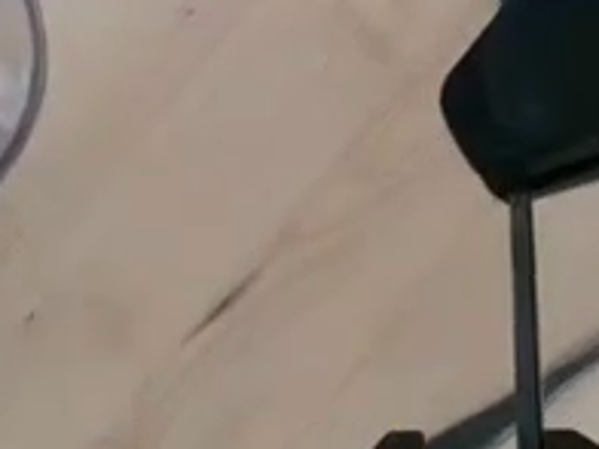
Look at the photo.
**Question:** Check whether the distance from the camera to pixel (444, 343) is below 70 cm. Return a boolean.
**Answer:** True

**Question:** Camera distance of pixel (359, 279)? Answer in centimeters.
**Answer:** Its depth is about 29.7 cm.

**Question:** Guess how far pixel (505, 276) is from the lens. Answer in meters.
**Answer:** It's roughly 0.314 m from the lens.

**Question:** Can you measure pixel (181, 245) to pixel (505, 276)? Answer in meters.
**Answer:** Just about 0.105 m.

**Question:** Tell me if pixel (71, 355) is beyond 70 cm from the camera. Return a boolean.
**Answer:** False

